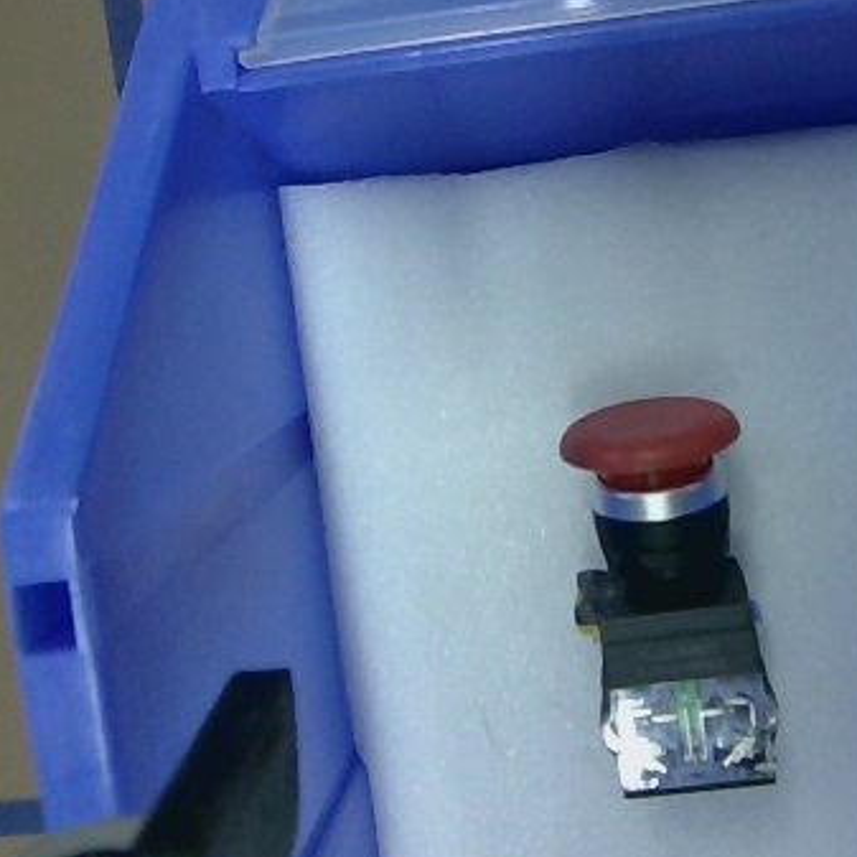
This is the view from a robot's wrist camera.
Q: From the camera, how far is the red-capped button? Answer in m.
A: About 0.237 meters.
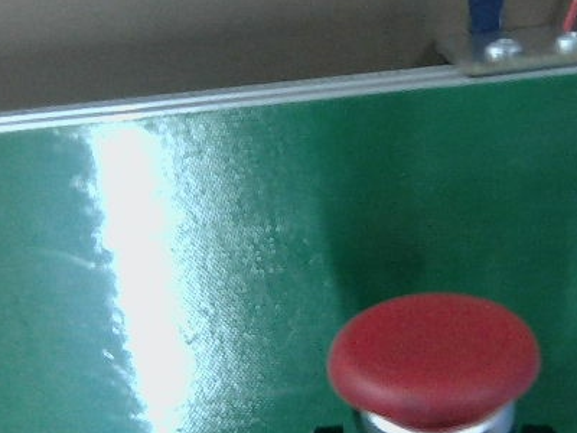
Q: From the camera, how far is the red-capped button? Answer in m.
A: About 0.125 meters.
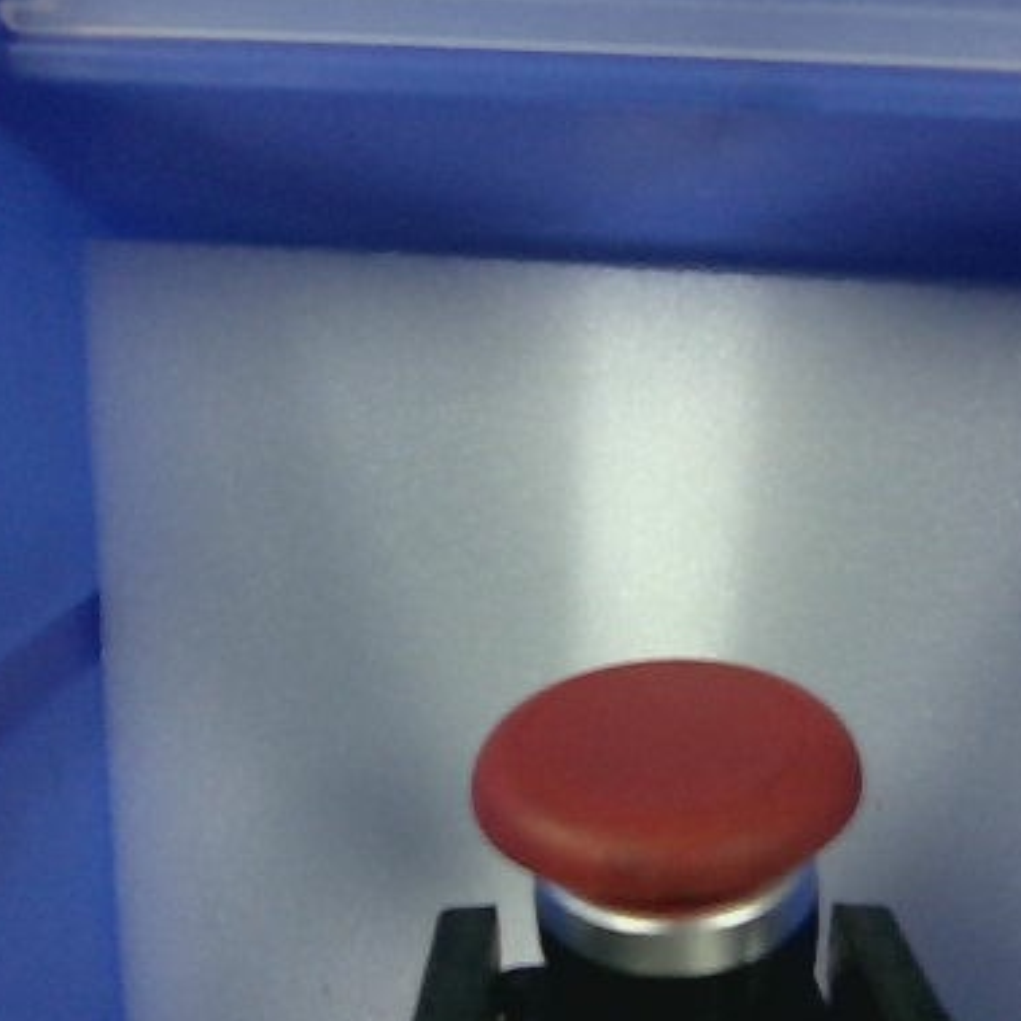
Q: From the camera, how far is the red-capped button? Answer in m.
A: About 0.124 meters.
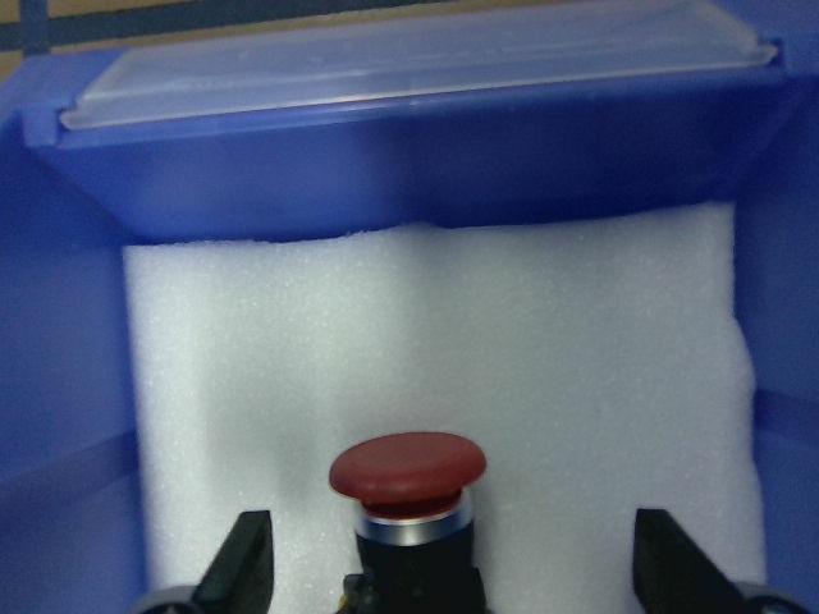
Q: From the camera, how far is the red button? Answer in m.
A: About 0.134 meters.
